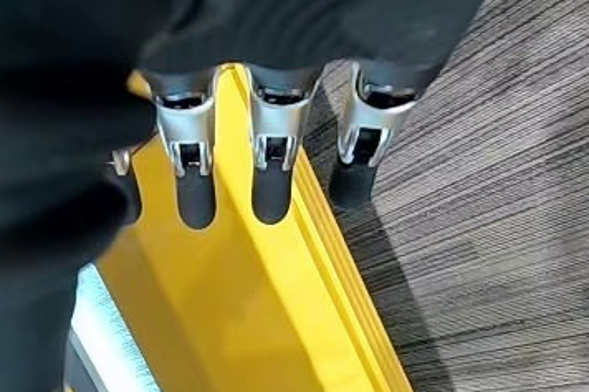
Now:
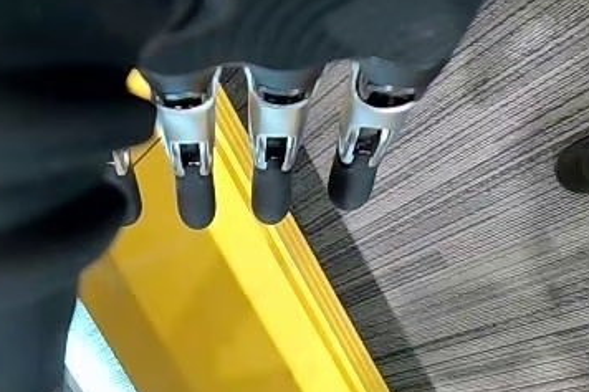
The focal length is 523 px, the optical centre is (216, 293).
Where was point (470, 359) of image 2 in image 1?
[493, 355]
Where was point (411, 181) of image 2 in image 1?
[448, 164]
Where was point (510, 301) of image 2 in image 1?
[542, 298]
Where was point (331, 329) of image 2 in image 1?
[354, 313]
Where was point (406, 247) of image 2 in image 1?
[436, 234]
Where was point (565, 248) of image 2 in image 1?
out of view
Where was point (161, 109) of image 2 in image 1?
on the gripper
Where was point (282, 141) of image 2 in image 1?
on the gripper
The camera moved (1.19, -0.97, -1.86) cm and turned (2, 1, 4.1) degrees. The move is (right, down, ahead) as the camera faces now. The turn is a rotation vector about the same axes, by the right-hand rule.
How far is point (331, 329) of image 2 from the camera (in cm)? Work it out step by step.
Same point in image 1: (354, 313)
Lens distortion: small
Corrected for the turn = (354, 313) rotated by (-2, -1, -4.1) degrees = (346, 322)
Disparity in x = 346 - 331 = 15 px
Pixels from centre = 346 - 216 = 130 px
Depth = (focal length * move right - pixels from centre * move ahead) / disparity = (523 * 1.19 - 130 * (-1.86)) / 15 = (622.37 - (-241.8)) / 15 = 864.17 / 15 = 57.6 cm
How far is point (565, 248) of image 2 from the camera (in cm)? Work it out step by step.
Same point in image 1: out of view, so can't triangulate
Depth by eye ~ 58.5 cm
